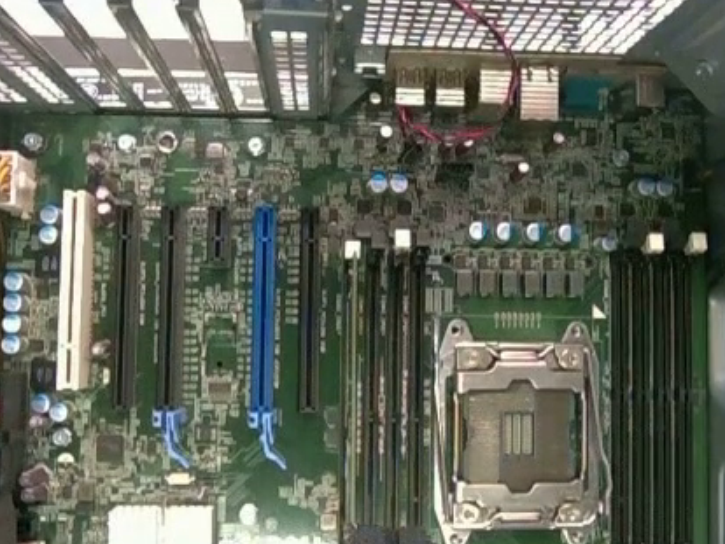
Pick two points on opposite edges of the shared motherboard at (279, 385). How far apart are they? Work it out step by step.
Real span ≈ 30.8 cm
Opposite edges: (33, 391), (705, 376)
Apparent span = √((705 - 33)² + (391 - 376)²) = 672 px
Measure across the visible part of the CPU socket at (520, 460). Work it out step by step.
Real span ≈ 8.4 cm
Opposite edges: (520, 343), (520, 529)
Apparent span = 529 - 343 = 186 px
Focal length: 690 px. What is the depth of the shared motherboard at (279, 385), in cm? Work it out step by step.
Depth = focal length × real span / apparent span = 690 × 30.8 / 672 = 31.6 cm
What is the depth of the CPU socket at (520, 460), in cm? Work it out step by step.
Depth = focal length × real span / apparent span = 690 × 8.4 / 186 = 31.2 cm
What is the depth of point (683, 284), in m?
0.322
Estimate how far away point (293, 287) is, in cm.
31.5
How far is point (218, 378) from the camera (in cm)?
31.1
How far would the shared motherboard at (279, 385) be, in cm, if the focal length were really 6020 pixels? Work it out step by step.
Depth = focal length × real span / apparent span = 6020 × 30.8 / 672 = 275.9 cm
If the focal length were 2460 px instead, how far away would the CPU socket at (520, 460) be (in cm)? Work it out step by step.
Depth = focal length × real span / apparent span = 2460 × 8.4 / 186 = 111.1 cm
